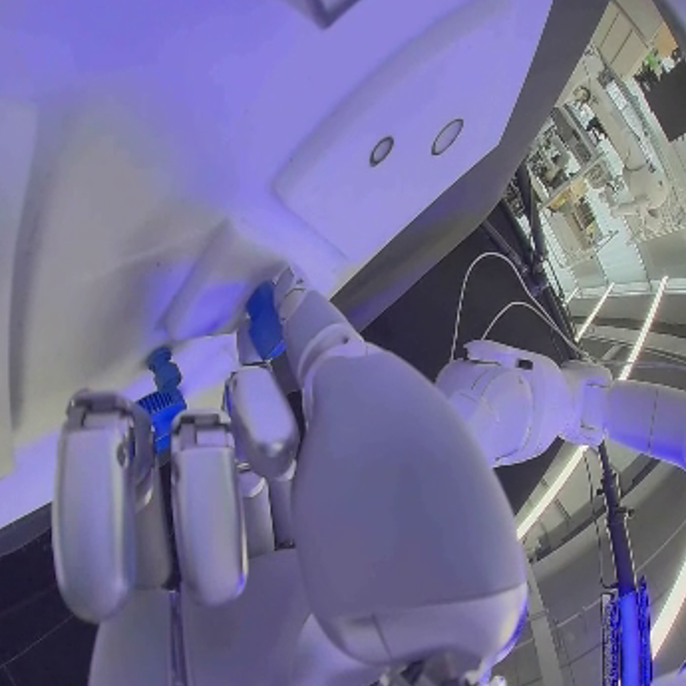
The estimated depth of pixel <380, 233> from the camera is 19.2 cm.
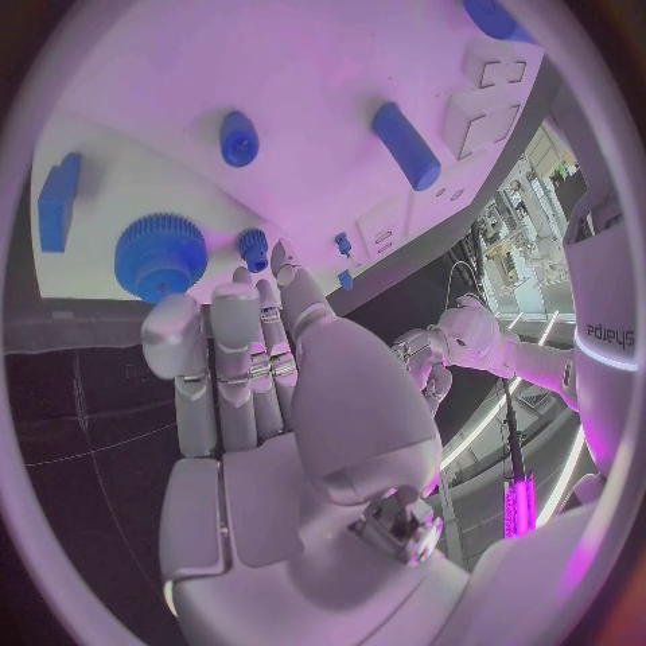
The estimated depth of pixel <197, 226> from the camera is 9.2 cm.
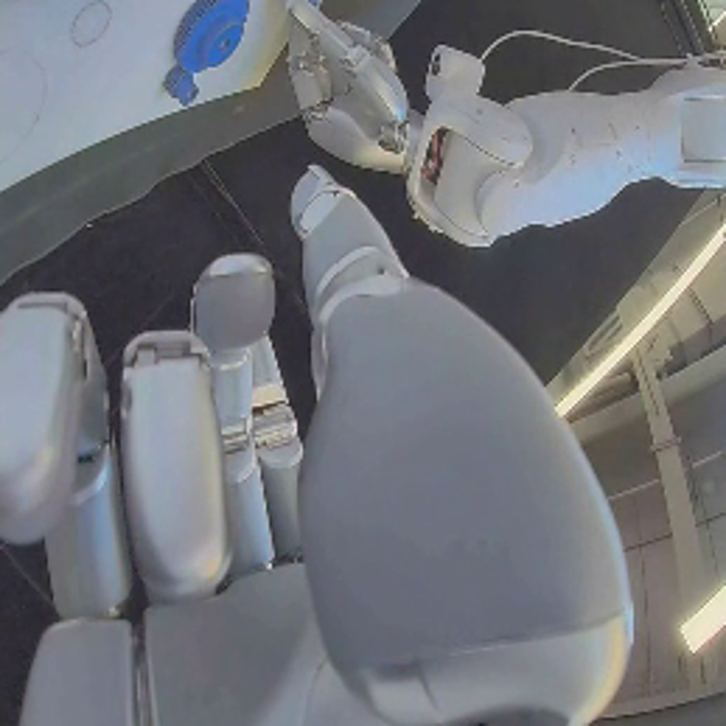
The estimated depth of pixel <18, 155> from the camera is 14.4 cm.
